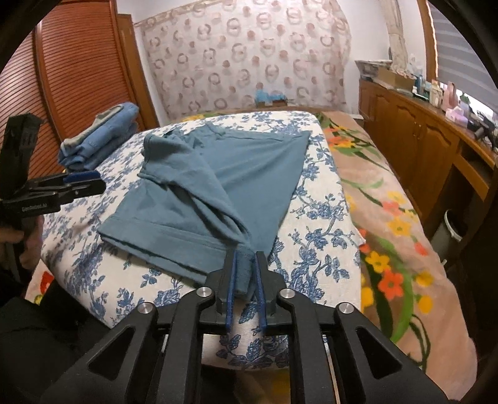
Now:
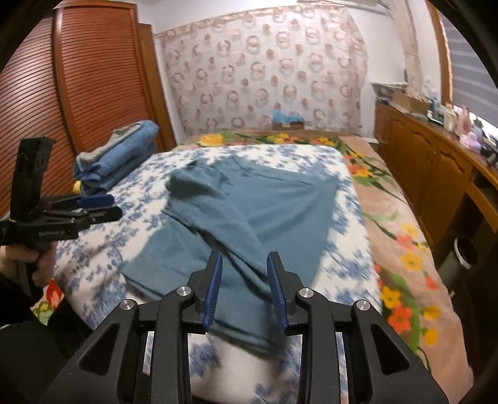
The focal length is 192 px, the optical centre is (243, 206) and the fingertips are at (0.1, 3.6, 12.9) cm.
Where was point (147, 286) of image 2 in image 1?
[118, 239]
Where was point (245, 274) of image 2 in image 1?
[206, 217]
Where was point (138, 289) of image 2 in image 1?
[111, 243]
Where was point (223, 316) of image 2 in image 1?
[187, 260]
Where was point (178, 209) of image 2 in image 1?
[152, 170]
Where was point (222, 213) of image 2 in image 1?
[190, 164]
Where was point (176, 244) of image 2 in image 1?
[149, 200]
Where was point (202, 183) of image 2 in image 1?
[173, 141]
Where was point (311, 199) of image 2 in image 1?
[281, 151]
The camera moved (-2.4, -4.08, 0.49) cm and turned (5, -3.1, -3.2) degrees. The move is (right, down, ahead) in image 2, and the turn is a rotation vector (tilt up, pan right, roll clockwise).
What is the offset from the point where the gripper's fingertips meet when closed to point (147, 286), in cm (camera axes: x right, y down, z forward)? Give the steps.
Match in image 1: (118, 239)
Lens distortion: too large to triangulate
Estimated depth ≈ 16.7 cm
Right of the camera ≈ -10.0 cm
Down from the camera ≈ 8.3 cm
Offset = (right, down, depth) - fingertips = (-10.0, 8.3, 16.7) - (0.1, 3.6, 12.9) = (-10.1, 4.7, 3.8) cm
Between the fingers? no
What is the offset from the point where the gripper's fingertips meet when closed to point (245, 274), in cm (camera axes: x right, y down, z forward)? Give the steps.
Match in image 1: (206, 217)
Lens distortion: too large to triangulate
Estimated depth ≈ 17.0 cm
Right of the camera ≈ 0.1 cm
Down from the camera ≈ 6.4 cm
Offset = (right, down, depth) - fingertips = (0.1, 6.4, 17.0) - (0.1, 3.6, 12.9) = (0.0, 2.8, 4.1) cm
Between the fingers? no
